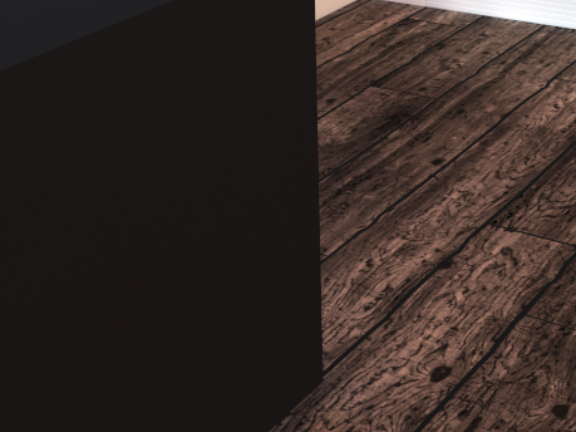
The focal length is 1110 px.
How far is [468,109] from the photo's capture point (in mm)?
2991

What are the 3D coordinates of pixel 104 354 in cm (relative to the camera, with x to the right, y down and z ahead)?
(-23, 17, 138)

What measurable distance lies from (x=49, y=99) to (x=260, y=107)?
0.41 metres

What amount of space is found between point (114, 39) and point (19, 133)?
0.16 m

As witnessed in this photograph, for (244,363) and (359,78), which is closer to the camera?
(244,363)

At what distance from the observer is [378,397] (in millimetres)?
1898

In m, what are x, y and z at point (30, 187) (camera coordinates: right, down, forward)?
(-0.28, -0.03, 1.18)

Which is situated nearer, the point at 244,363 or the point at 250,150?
the point at 250,150

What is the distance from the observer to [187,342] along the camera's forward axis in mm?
1536

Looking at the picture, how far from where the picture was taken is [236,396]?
1.70 m

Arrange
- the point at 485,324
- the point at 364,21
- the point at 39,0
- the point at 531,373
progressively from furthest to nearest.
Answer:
1. the point at 364,21
2. the point at 485,324
3. the point at 531,373
4. the point at 39,0

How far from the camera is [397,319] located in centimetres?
210

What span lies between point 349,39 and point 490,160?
0.98 metres

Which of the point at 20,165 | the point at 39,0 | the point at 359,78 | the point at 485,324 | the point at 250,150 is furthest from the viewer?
the point at 359,78

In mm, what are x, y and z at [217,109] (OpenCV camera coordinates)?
(-91, -137, 1433)

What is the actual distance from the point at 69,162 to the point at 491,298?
1150 millimetres

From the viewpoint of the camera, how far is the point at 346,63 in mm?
3343

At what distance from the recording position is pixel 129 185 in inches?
52.1

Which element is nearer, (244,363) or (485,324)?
(244,363)

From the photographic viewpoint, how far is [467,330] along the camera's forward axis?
2065 mm

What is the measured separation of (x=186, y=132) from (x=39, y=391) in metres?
0.36

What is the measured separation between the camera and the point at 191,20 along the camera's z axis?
4.38 ft

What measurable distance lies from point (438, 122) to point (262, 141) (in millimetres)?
1449
